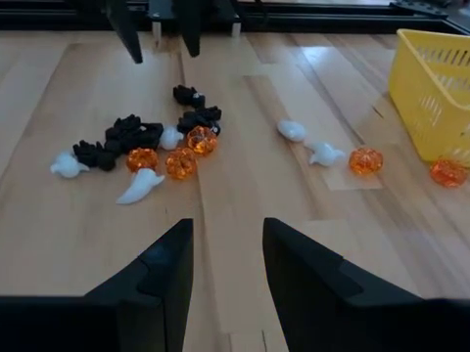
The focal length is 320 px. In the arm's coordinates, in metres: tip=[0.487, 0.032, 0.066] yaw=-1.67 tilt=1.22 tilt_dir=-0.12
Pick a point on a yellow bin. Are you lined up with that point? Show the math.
Yellow bin: at (449, 67)
Where the gripper would land if it went straight down: (211, 322)
Error right in the picture ~ 0.247 m
Error up in the picture ~ 0.244 m
Picture right, in the arm's axes = (cos(yaw), sin(yaw)) = (cos(-1.67), sin(-1.67)) = (-0.099, -0.995)
Picture up, in the arm's axes = (-sin(yaw), cos(yaw)) = (0.995, -0.099)
Move = error right * picture right + error up * picture up = 0.247 * (-0.099, -0.995) + 0.244 * (0.995, -0.099) = (0.218, -0.270) m
Target = tip + move = (0.487, 0.032) + (0.218, -0.270) = (0.705, -0.238) m
Length of the move = sqrt(0.218**2 + (-0.270)**2) = 0.347 m
Lined up (within 0.02 m)? 0.347 >= 0.02, so no
